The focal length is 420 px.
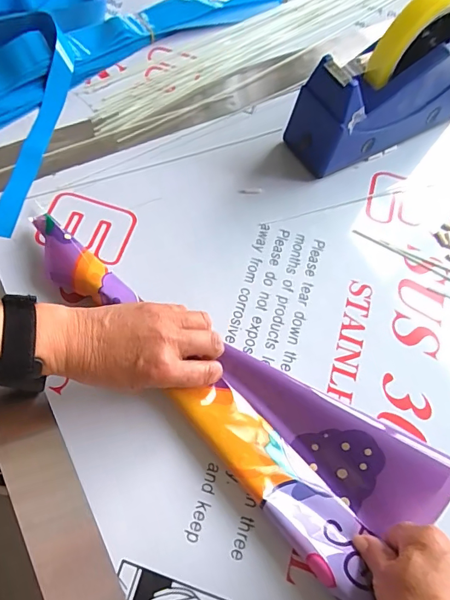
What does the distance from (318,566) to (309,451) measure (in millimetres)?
88

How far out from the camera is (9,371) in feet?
0.91

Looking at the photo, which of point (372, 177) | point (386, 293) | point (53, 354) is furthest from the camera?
point (372, 177)

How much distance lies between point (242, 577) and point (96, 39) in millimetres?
610

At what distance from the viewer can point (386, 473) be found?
0.34m

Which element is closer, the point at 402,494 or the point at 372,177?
the point at 402,494

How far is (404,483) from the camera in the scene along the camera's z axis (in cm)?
33.1

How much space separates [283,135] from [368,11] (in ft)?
0.83

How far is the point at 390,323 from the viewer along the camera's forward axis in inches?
16.72

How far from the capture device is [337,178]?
504 millimetres

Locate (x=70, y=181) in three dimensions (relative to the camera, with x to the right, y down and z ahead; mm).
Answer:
(-168, -124, 462)

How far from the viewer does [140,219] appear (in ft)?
1.47

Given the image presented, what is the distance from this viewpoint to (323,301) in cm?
42.5

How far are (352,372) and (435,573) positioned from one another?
0.17 m

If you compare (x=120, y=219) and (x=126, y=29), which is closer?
(x=120, y=219)

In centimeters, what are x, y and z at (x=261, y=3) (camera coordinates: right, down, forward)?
(4.2, -38.4, 63.5)

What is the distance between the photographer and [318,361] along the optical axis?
395 mm

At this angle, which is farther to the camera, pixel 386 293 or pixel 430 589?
pixel 386 293

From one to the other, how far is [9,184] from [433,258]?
1.465ft

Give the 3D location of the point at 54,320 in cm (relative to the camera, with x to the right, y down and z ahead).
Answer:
(-12.4, 1.6, 29.6)

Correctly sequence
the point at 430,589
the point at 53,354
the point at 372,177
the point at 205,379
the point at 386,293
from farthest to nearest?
the point at 372,177 → the point at 386,293 → the point at 205,379 → the point at 53,354 → the point at 430,589

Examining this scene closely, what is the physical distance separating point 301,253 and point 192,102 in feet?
0.77

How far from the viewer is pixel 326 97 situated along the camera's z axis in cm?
44.4
